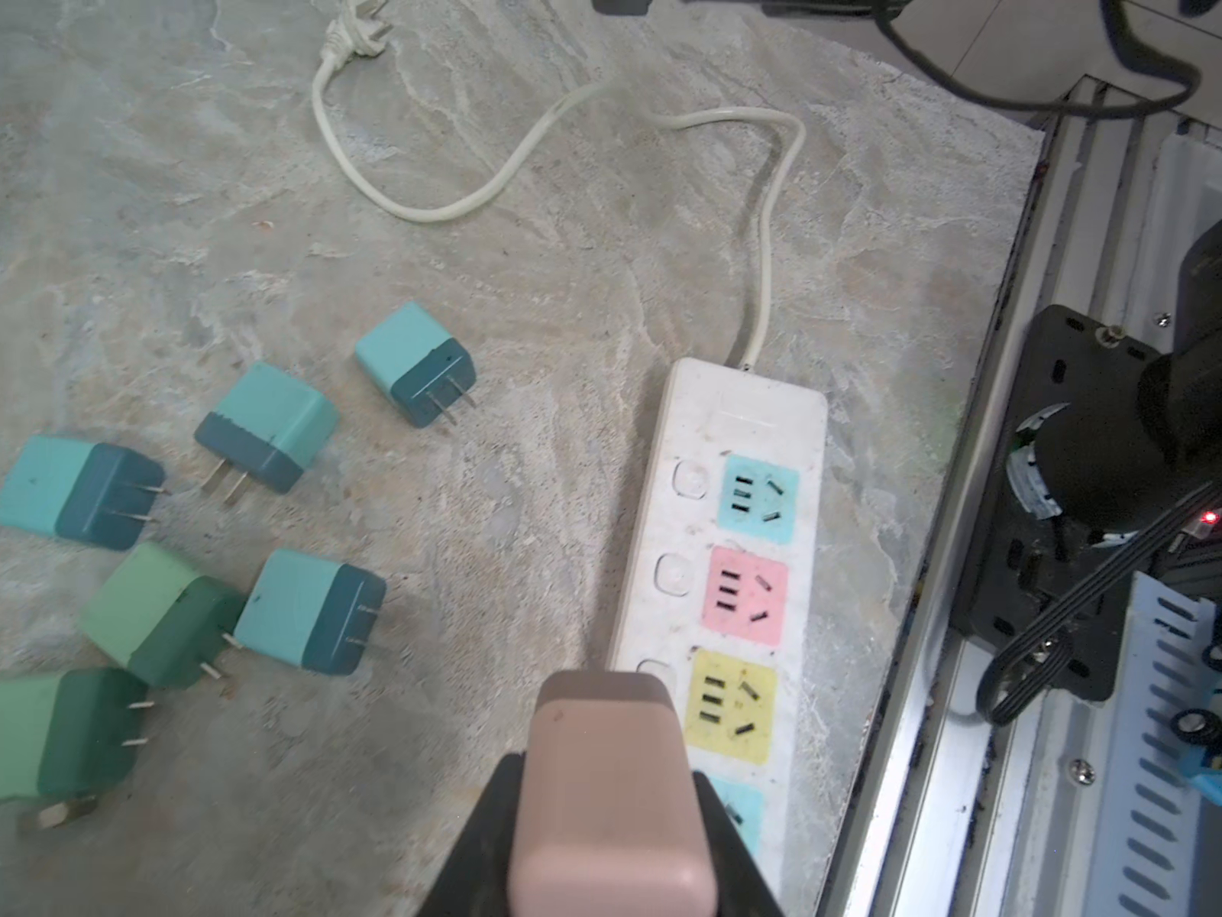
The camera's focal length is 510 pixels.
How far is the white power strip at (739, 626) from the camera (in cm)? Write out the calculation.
True size ≈ 7.8 cm
Endpoints: (620, 614), (804, 634)
Size in the image = √((804 − 620)² + (634 − 614)²) = 185 px
Depth = focal length × true size / size in the image = 510 × 7.8 / 185 = 21.5 cm
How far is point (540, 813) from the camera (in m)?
0.067
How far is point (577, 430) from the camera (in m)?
0.272
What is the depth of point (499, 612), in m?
0.241
